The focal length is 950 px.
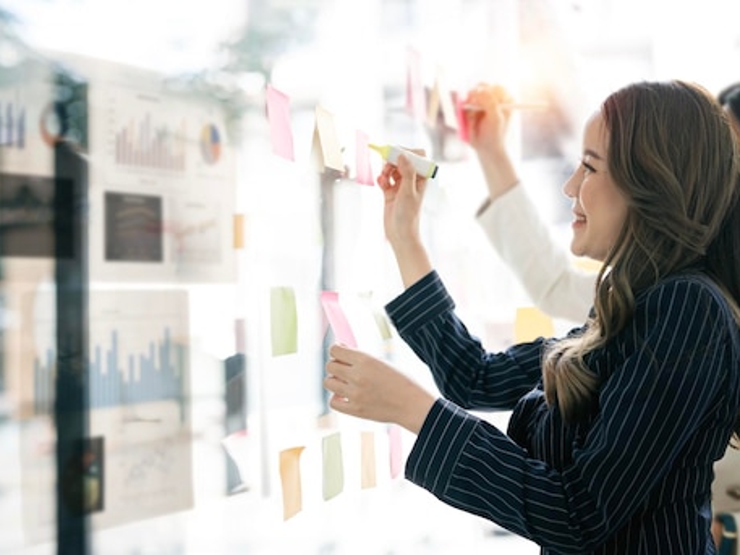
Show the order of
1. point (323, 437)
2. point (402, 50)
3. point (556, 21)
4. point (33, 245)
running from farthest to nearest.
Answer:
point (556, 21)
point (402, 50)
point (323, 437)
point (33, 245)

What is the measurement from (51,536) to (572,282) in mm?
918

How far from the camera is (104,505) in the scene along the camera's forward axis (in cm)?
78

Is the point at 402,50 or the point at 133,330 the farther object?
the point at 402,50

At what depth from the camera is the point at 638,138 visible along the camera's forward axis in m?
0.90

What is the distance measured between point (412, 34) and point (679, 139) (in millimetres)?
521

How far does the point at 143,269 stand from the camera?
2.71ft

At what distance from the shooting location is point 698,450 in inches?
33.9

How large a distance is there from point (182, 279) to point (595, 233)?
1.33ft

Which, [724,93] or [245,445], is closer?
[245,445]

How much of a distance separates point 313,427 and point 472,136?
0.60 meters

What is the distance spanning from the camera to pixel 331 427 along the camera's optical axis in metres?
1.07

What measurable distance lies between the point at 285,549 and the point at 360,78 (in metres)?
0.56

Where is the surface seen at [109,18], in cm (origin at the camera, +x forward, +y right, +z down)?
(79, -21, -21)

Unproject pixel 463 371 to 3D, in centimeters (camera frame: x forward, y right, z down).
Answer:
(110, 11, 11)

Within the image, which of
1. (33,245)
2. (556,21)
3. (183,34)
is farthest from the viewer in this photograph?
(556,21)

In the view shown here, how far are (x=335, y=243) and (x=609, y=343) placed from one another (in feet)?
1.12

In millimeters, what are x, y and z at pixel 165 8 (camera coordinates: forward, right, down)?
(849, -180, -238)

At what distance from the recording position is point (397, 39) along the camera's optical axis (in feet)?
4.19

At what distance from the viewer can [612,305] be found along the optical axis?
34.7 inches

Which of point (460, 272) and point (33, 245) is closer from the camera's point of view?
point (33, 245)

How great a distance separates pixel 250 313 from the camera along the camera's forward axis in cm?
94

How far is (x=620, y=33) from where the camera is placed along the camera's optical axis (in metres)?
1.87
